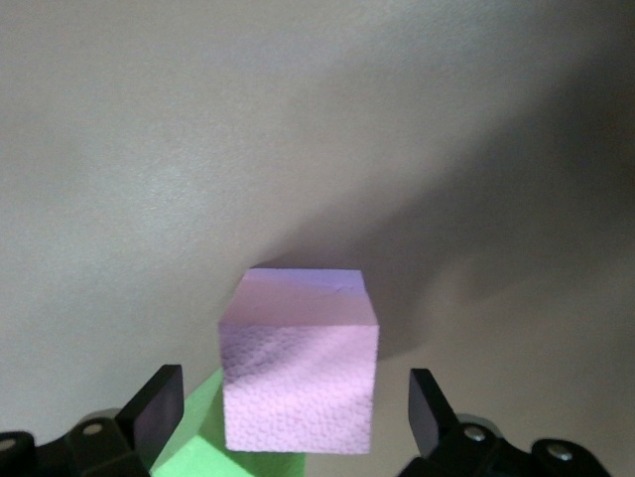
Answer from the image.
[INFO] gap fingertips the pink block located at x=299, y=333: 38 millimetres
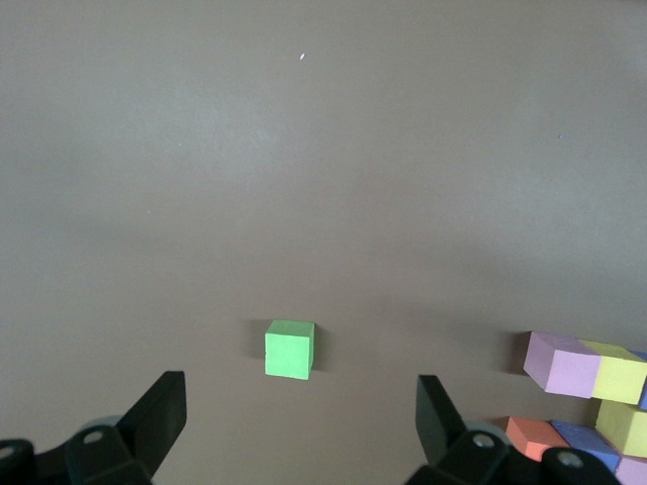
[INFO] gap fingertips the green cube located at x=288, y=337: 361 millimetres
